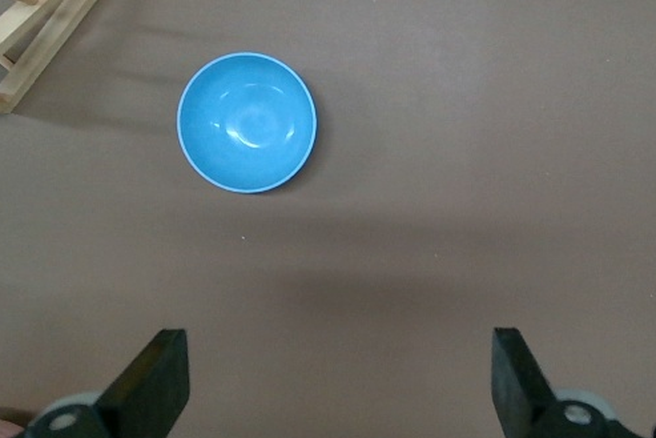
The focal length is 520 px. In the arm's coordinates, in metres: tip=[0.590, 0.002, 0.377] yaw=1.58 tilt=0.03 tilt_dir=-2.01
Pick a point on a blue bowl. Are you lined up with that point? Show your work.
Blue bowl: pixel (246, 115)
Spot straight below the gripper: (375, 176)
Offset right in the image: about -0.130 m
Offset up in the image: about 0.067 m
Image right, in the arm's axes = (cos(yaw), sin(yaw)) = (cos(1.58), sin(1.58)) = (-0.009, 1.000)
Image up, in the arm's axes = (-sin(yaw), cos(yaw)) = (-1.000, -0.009)
Move = offset right * image right + offset up * image up = -0.130 * (-0.009, 1.000) + 0.067 * (-1.000, -0.009) = (-0.066, -0.131) m
New position = tip + move = (0.590, 0.002) + (-0.066, -0.131) = (0.524, -0.129) m
Length of the move = sqrt((-0.066)^2 + (-0.131)^2) = 0.147 m
Lined up (within 0.02 m)? 0.147 >= 0.02, so no
